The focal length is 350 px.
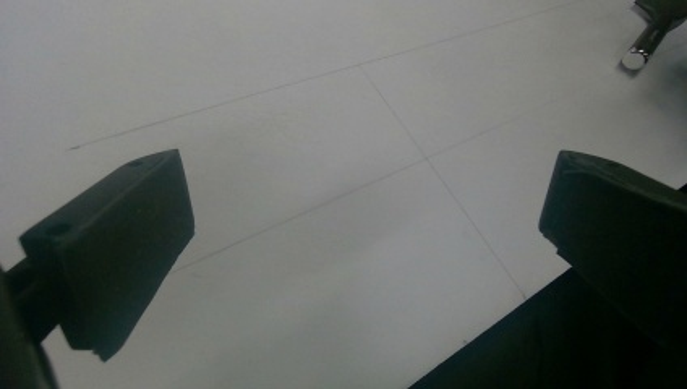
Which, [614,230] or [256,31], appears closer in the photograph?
[614,230]

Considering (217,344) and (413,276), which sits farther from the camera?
(413,276)

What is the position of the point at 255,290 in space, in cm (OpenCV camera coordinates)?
(-4.5, 5.0, 18.0)

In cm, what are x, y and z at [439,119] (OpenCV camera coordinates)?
(7.3, -5.6, 26.0)

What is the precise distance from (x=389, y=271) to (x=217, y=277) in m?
0.093

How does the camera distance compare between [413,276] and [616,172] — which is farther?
[413,276]

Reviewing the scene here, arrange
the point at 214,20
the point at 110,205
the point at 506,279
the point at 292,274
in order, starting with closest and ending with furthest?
the point at 110,205 < the point at 292,274 < the point at 506,279 < the point at 214,20

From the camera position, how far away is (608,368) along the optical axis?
0.198 m

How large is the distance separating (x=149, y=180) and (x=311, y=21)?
253 millimetres

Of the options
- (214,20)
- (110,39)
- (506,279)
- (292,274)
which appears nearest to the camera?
(292,274)

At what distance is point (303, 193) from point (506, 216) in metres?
0.135

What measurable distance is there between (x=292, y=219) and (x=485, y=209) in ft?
0.416

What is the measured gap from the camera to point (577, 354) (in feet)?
0.651

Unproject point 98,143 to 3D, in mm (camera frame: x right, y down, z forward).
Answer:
(-141, -29, 201)

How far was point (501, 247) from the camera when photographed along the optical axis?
22.1 cm

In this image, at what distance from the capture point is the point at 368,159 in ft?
0.761

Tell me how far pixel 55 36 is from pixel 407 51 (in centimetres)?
25.0

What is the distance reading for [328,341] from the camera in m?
0.176

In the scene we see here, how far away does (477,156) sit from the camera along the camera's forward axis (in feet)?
0.823

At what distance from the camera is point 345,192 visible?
0.714 feet

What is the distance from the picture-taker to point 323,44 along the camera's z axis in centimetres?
27.4

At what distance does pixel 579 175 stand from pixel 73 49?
0.288 m

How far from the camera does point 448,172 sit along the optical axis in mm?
240
